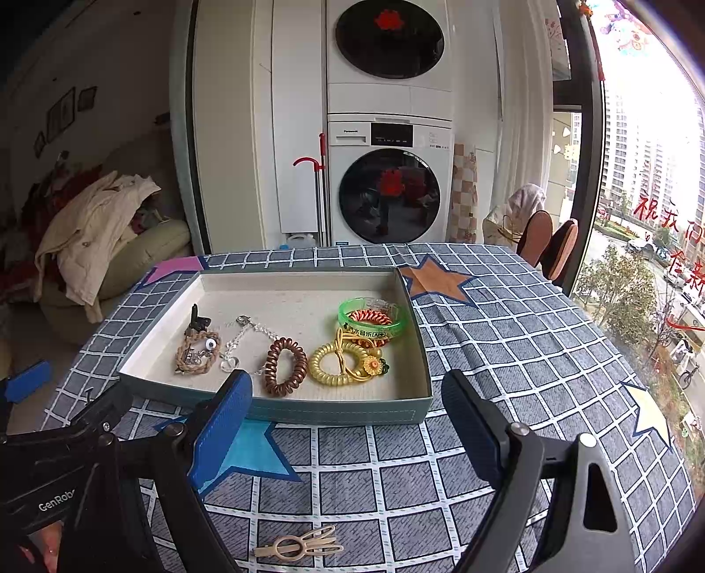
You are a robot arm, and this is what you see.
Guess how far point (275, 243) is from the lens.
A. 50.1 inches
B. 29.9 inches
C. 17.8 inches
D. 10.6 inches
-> A
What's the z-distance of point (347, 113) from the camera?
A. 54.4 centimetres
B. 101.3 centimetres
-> B
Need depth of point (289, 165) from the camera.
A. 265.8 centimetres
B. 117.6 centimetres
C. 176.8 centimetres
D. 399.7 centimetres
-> B
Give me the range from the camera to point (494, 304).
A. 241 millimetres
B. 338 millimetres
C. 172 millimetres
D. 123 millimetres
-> B
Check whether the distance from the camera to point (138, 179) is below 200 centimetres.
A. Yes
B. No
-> A
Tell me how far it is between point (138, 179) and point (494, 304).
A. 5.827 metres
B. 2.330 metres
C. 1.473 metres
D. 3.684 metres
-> C
